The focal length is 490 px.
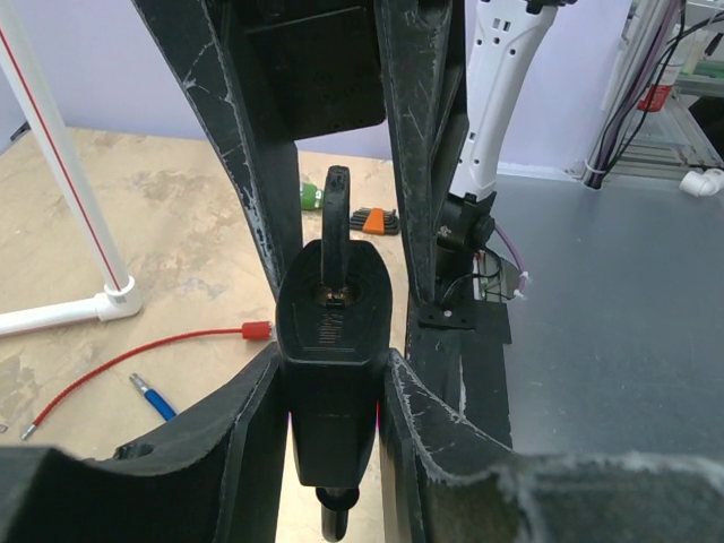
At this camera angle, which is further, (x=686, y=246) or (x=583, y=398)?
(x=686, y=246)

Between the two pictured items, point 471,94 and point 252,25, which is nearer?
point 252,25

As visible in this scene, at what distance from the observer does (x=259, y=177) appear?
0.444 ft

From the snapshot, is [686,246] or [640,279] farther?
[686,246]

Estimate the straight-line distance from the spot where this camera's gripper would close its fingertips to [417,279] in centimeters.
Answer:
3.5

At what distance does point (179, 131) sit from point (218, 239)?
0.324 meters

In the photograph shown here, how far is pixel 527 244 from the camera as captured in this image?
71.3 centimetres

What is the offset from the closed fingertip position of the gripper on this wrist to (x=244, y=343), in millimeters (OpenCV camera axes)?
(-129, 59, 420)

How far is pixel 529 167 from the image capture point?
85.2 centimetres

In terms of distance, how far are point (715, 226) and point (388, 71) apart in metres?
0.855

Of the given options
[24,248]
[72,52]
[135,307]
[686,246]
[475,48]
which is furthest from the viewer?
[72,52]

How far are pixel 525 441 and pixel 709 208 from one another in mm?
586

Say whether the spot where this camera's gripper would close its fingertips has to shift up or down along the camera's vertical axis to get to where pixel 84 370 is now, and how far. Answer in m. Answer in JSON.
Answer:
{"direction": "down", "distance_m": 0.083}

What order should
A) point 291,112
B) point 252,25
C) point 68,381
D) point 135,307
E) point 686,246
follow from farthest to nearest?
point 686,246
point 135,307
point 68,381
point 291,112
point 252,25

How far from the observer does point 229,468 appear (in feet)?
0.224

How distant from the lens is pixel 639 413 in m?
0.522

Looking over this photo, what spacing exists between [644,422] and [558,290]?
196 millimetres

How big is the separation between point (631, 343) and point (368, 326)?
1.922 feet

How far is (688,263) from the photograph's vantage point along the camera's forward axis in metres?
0.705

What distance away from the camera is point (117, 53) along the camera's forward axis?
0.808m

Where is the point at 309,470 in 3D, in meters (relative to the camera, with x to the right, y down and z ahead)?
(-0.014, 0.053, 0.129)

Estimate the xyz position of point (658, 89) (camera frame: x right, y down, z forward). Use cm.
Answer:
(55.2, -33.7, 89.9)

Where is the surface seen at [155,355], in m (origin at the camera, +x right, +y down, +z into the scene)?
(-0.235, 0.096, 0.549)

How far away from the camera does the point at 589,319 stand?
615 millimetres

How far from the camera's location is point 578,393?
0.537m

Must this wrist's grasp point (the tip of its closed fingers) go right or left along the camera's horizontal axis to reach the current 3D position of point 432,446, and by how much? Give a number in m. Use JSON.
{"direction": "right", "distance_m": 0.019}

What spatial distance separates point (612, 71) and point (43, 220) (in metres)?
0.879
